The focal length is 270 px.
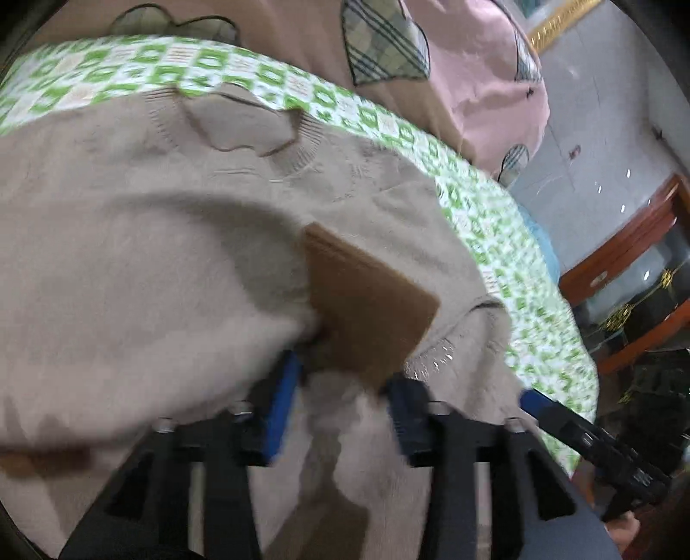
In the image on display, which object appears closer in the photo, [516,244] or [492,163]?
[516,244]

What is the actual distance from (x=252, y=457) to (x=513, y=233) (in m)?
0.638

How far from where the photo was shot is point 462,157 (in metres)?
0.533

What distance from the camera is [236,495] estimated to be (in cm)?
4.5

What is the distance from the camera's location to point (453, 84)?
37.2cm

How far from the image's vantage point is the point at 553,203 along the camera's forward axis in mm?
1175

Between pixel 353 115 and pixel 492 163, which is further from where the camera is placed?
pixel 492 163

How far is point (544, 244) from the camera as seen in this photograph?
1296 millimetres

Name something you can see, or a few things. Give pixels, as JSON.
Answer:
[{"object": "beige sweater", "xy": [151, 241]}, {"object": "neckline", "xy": [250, 129]}, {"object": "brown ribbed cuff", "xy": [367, 302]}]

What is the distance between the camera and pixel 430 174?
1.241 feet

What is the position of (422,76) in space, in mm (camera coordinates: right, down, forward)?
(141, -362, 330)

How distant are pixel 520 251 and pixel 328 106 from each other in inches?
18.71

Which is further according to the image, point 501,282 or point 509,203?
point 509,203

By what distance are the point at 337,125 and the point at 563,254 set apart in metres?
1.935

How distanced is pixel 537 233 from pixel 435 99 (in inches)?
53.93

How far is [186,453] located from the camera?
0.198 feet

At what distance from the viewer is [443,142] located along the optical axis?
48.6 cm

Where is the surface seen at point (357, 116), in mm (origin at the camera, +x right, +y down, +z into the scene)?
(27, -258, 337)
